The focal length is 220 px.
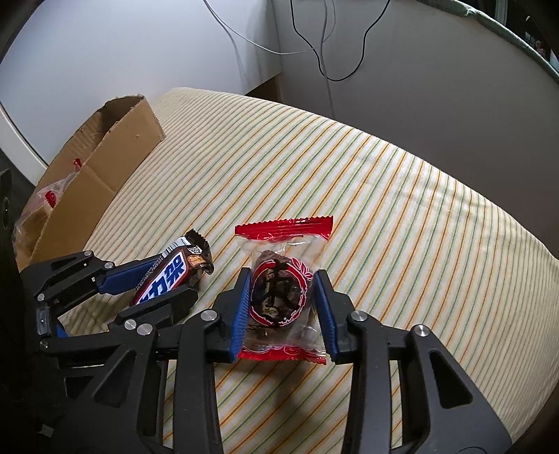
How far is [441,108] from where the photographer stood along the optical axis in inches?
12.93

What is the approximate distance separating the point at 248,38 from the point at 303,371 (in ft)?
1.992

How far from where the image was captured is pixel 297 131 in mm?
193

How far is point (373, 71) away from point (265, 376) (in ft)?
1.848

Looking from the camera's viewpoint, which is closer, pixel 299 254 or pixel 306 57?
pixel 299 254

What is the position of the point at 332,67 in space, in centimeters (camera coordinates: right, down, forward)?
(13.0, -38.5, 42.9)

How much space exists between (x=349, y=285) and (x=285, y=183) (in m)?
0.089

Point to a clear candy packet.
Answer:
(279, 293)

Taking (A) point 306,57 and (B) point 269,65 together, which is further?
(B) point 269,65

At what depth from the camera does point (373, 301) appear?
0.383ft

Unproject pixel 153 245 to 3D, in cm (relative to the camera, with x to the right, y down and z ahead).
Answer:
(-10.6, 2.0, 15.6)

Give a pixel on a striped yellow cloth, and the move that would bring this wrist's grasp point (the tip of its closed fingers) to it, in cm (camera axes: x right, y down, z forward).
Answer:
(384, 209), offset (7.5, -4.5, 1.5)

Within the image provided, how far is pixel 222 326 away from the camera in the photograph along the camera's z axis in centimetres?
7.2

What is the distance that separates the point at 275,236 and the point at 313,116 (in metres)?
0.151

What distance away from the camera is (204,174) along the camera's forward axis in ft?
0.601

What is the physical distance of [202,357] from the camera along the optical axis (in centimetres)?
5.4

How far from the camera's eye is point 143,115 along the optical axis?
183 millimetres

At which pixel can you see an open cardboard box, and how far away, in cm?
(115,147), 16.6 cm

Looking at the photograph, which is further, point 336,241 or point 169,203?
point 169,203

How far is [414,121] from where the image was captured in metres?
0.406
